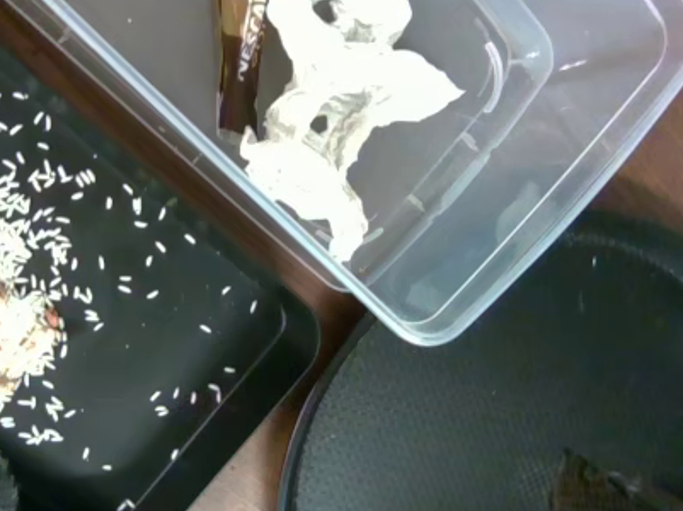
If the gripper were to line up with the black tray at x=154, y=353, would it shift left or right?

Left

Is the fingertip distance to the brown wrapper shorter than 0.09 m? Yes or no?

No

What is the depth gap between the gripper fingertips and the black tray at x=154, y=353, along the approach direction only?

~0.185 m

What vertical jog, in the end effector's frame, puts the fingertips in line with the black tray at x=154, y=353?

Down: 0.095 m

